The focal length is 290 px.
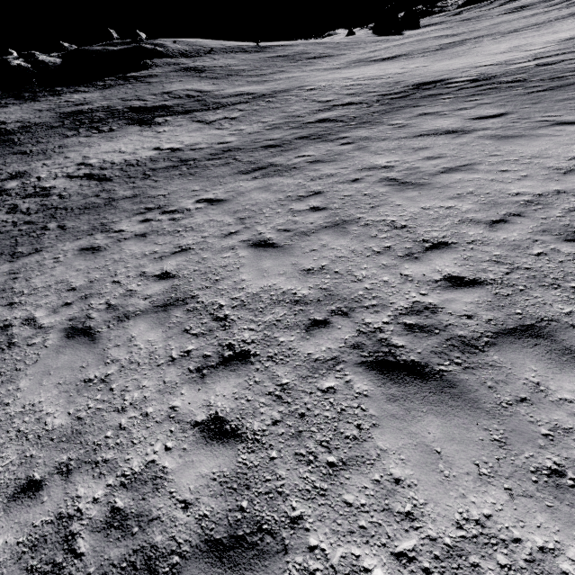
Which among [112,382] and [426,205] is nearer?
[112,382]

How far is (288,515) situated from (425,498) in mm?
1255

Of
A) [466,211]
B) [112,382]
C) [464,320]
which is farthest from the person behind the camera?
[466,211]

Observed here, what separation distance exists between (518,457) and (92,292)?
7879 millimetres

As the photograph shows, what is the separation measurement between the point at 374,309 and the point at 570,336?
229cm

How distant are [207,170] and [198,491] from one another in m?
12.3

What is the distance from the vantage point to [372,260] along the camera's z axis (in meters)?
5.41

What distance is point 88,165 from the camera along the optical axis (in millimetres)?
16915

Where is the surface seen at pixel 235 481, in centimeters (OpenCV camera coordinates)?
(-55, 203, 301)

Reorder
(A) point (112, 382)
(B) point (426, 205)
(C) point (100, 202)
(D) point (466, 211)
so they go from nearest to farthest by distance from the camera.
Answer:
1. (A) point (112, 382)
2. (D) point (466, 211)
3. (B) point (426, 205)
4. (C) point (100, 202)

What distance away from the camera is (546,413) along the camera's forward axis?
9.52 feet

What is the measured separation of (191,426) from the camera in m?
3.58

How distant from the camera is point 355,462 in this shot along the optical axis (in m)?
2.91

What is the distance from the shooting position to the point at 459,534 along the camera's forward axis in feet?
7.74

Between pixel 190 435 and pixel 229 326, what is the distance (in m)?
1.78

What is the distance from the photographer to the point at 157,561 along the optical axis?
8.64 feet

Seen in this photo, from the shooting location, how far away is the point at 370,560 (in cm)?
236

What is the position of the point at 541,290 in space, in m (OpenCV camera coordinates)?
(3.60, 0.04, 4.09)

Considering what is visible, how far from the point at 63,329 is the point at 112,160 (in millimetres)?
15073

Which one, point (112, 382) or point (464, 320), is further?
point (112, 382)

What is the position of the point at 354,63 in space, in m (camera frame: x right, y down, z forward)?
(8.08, -26.83, 34.52)

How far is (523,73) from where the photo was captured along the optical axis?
14.9 m
